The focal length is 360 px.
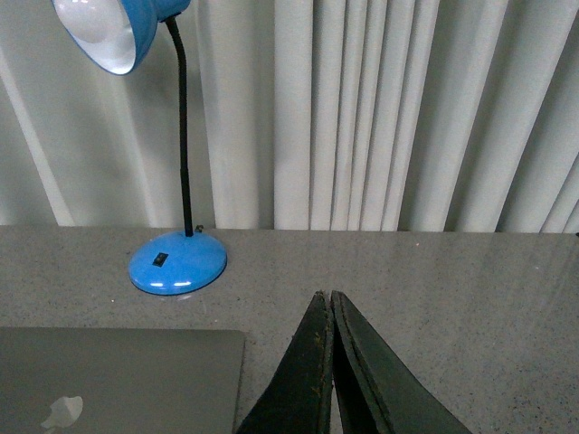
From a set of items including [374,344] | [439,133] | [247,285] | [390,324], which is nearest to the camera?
[374,344]

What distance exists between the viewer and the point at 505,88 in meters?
0.507

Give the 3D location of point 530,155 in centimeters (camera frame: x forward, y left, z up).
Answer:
(56.3, -38.0, 10.5)

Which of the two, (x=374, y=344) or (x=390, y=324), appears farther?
(x=390, y=324)

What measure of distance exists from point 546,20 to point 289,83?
0.329 metres

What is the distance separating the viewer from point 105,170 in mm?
604

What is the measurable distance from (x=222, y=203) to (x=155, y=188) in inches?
4.30

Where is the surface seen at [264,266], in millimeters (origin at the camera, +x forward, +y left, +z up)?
(527, 37, -66)

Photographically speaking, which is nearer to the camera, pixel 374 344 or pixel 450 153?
pixel 374 344

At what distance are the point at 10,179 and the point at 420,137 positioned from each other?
676mm

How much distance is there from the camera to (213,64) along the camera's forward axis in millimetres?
470

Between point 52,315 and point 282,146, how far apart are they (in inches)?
14.70

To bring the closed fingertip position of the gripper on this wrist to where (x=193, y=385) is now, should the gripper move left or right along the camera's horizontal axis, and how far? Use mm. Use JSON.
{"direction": "left", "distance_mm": 102}

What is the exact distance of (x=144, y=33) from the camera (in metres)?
0.334

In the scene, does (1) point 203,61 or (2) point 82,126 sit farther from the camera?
(2) point 82,126

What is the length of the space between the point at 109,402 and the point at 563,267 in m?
0.623

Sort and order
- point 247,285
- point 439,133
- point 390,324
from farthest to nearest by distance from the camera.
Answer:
point 439,133 → point 247,285 → point 390,324

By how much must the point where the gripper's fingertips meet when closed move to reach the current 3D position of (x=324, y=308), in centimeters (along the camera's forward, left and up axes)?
(-1.1, -0.1, 0.1)

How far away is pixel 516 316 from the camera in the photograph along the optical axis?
1.471ft

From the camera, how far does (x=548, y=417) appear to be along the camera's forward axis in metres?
0.336

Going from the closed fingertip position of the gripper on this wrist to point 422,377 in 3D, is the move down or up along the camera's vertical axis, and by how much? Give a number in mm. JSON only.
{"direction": "down", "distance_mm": 140}

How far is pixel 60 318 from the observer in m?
0.433

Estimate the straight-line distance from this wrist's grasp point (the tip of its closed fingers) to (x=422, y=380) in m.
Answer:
0.329

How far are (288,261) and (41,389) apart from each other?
322 millimetres

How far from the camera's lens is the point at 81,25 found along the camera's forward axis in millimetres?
329

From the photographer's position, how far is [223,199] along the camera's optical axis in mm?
584

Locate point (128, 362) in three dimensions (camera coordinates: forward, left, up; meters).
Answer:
(0.374, 0.168, -0.147)
